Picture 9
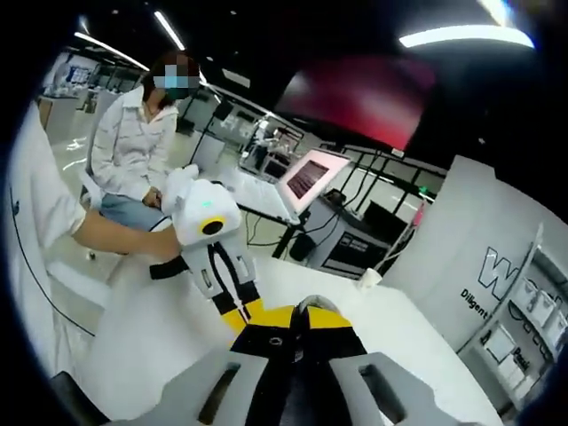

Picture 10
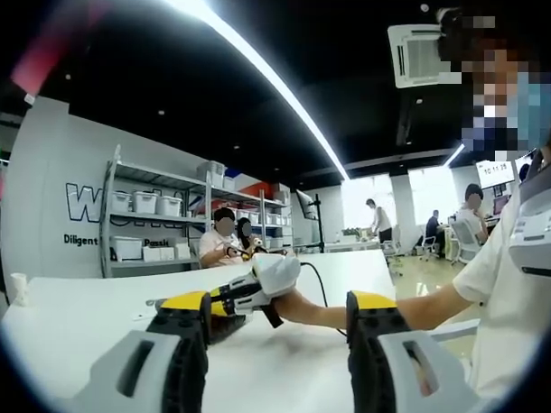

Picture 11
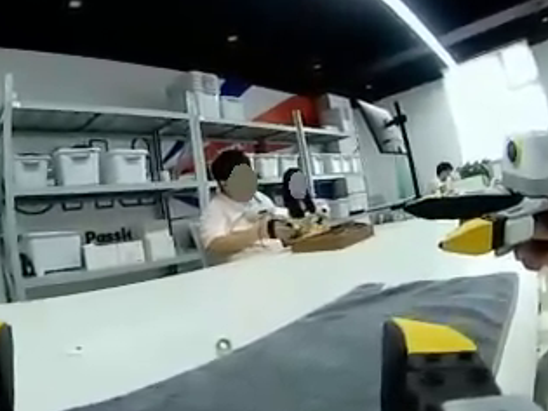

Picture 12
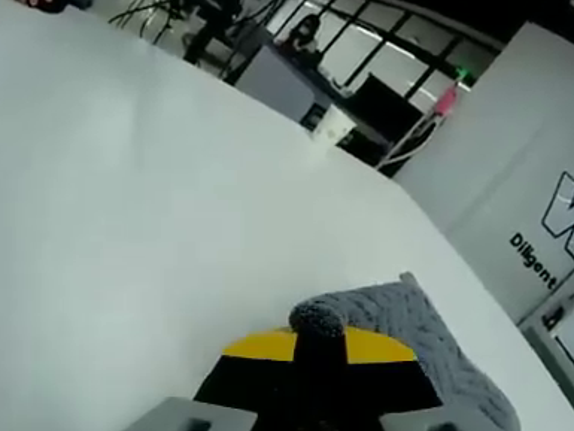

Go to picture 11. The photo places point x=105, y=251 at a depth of 238 cm.
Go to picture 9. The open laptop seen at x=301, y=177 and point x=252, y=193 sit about 19 cm from each other.
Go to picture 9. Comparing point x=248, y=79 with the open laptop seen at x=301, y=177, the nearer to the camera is the open laptop seen at x=301, y=177.
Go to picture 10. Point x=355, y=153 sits 503 cm from the camera.
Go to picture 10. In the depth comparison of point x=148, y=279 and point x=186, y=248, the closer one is point x=148, y=279.
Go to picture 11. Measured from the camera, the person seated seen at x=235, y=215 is 194 cm away.
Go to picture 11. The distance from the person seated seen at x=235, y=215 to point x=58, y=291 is 168 cm.
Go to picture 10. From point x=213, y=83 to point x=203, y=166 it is 145 cm.
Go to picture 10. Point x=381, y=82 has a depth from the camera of 220 cm.
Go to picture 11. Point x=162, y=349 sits 51 cm from the camera.
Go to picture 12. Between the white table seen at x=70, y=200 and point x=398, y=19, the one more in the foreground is the white table seen at x=70, y=200.
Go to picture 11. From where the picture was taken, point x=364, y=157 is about 661 cm away.
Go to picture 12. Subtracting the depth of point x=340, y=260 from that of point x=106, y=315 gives -20 cm.
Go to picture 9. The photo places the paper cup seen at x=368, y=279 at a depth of 65 cm.
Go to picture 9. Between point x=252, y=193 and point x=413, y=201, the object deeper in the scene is point x=413, y=201.
